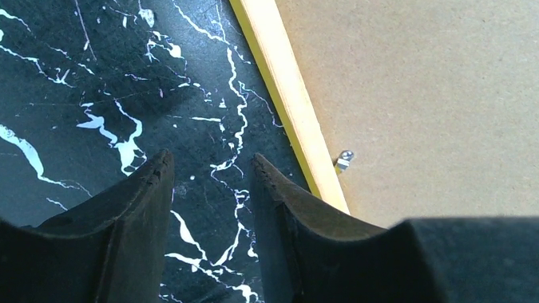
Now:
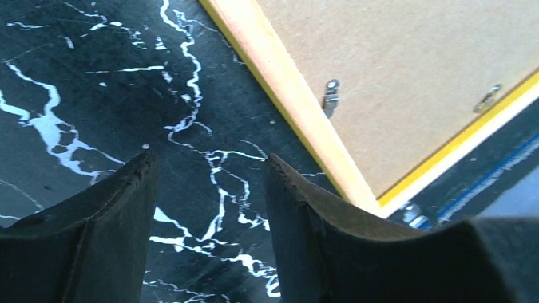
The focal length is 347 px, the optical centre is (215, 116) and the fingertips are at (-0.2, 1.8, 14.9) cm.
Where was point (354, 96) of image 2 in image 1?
[365, 170]
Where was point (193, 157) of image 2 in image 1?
[225, 192]
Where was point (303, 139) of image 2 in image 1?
[313, 189]
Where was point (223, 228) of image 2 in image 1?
[233, 257]
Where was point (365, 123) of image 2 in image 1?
[369, 193]
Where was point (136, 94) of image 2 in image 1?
[197, 137]
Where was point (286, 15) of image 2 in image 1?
[323, 94]
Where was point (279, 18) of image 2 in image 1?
[317, 94]
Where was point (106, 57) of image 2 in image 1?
[183, 106]
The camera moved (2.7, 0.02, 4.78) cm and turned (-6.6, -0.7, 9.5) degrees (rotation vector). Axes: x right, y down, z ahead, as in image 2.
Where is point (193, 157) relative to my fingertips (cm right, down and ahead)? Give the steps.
In image 1: (225, 192)
Lens distortion: small
Without the rotation = (225, 192) rotated by (6.6, 0.7, -9.5) degrees = (238, 148)
Shift in x = 238 − 193 = 45 px
Pixels from centre = 238 − 215 = 23 px
Depth = (focal length × move right − pixels from centre × move ahead) ÷ shift = (347 × 2.7 − 23 × 4.78) ÷ 45 = (936.9 − 109.94) ÷ 45 = 826.96 ÷ 45 = 18.4 cm
Right of the camera = (x − centre x) × depth ÷ focal length = (193 − 215) × 18.4 ÷ 347 = -1.2 cm
Down from the camera = (y − centre y) × depth ÷ focal length = (157 − 116) × 18.4 ÷ 347 = 2.2 cm
From the fingertips = (right, down, depth) − fingertips = (-1.2, 2.2, 18.4) − (-0.2, 1.8, 14.9) = (-1.0, 0.4, 3.5) cm
Would closing now pinch that exact spot? no
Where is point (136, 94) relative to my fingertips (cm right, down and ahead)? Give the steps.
In image 1: (197, 137)
Lens distortion: small
Without the rotation = (197, 137) rotated by (6.6, 0.7, -9.5) degrees = (202, 99)
Shift in x = 202 − 136 = 66 px
Pixels from centre = 202 − 215 = -13 px
Depth = (focal length × move right − pixels from centre × move ahead) ÷ shift = (347 × 2.7 − (-13) × 4.78) ÷ 66 = (936.9 − (-62.14)) ÷ 66 = 999.04 ÷ 66 = 15.1 cm
Right of the camera = (x − centre x) × depth ÷ focal length = (136 − 215) × 15.1 ÷ 347 = -3.4 cm
Down from the camera = (y − centre y) × depth ÷ focal length = (94 − 116) × 15.1 ÷ 347 = -1.0 cm
From the fingertips = (right, down, depth) − fingertips = (-3.4, -1.0, 15.1) − (-0.2, 1.8, 14.9) = (-3.2, -2.8, 0.2) cm
Would closing now pinch that exact spot? no
